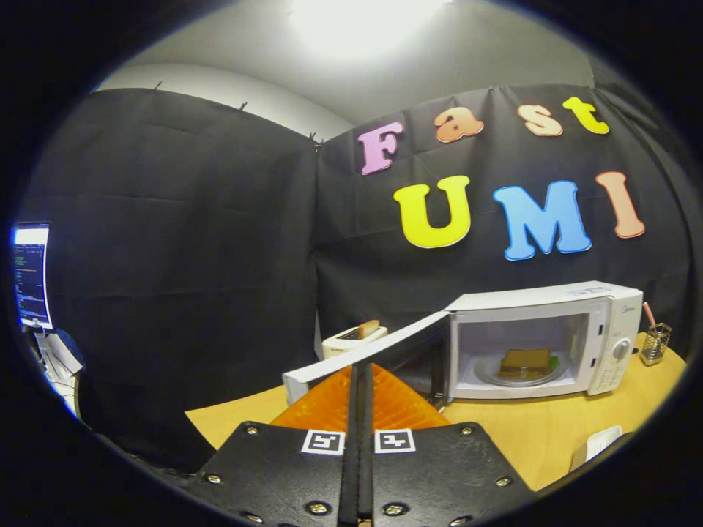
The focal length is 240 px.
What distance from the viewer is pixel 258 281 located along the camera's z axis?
3.113ft

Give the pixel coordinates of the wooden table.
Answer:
(534, 439)

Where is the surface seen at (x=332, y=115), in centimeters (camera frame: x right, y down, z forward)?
(-22.2, -173.0, 199.1)

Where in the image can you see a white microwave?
(549,323)

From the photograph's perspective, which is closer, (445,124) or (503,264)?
(503,264)

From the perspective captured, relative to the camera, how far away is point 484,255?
0.746 meters

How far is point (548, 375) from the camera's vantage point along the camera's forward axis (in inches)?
12.41

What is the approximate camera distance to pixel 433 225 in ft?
2.864

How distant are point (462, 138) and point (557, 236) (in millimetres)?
597

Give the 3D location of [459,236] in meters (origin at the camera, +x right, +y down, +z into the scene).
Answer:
(0.392, -0.115, 0.809)

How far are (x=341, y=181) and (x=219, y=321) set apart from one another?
37.08 inches

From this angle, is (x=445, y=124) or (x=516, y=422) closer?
(x=516, y=422)

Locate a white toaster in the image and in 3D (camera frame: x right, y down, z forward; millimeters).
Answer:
(353, 339), at (3, 214, 565)

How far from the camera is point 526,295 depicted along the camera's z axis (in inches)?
16.78

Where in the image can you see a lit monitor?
(31, 274)

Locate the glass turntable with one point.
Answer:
[522, 382]

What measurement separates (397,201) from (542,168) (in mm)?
635

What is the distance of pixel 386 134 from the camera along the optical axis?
1.050 metres

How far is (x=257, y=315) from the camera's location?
3.019 ft

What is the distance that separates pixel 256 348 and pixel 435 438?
98.8cm

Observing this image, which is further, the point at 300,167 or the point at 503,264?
the point at 300,167

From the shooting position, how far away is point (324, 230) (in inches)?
46.94
